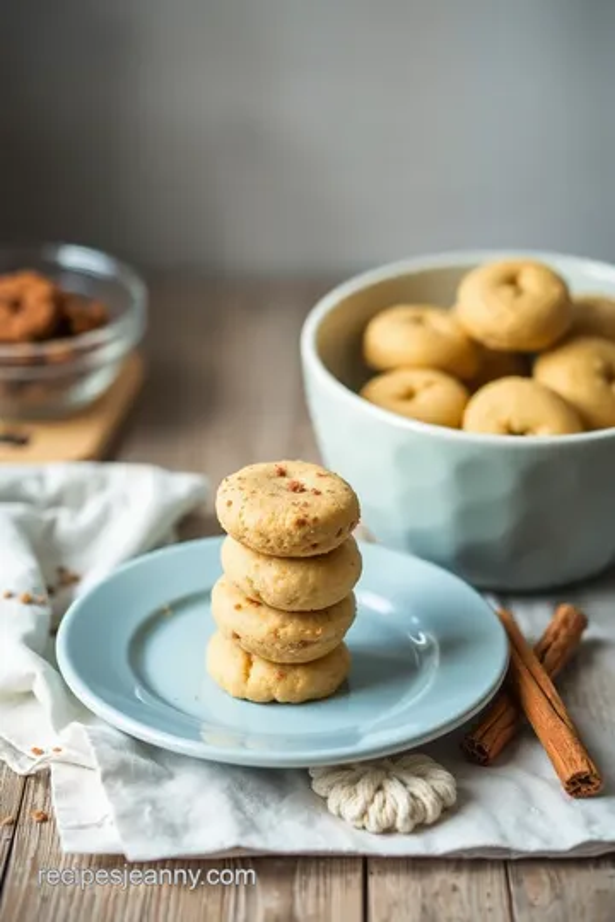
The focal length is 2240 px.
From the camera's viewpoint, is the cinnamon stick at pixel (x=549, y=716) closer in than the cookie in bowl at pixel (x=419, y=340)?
yes

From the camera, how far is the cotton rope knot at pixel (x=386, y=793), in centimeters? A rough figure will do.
It's 82 centimeters away.

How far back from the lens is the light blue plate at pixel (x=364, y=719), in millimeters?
Looks like 849 millimeters.

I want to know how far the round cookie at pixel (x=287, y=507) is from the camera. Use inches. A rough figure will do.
That's 33 inches.

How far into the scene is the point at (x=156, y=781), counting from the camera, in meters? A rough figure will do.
I'd say 0.83 meters.

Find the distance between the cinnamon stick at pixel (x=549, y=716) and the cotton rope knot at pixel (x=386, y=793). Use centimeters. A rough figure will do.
~8 centimeters

